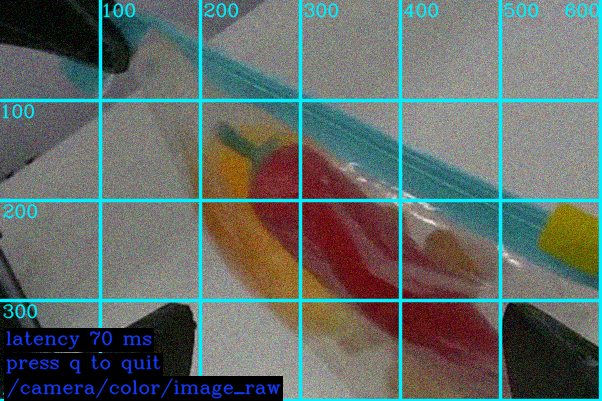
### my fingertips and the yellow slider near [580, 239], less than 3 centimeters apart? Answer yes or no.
no

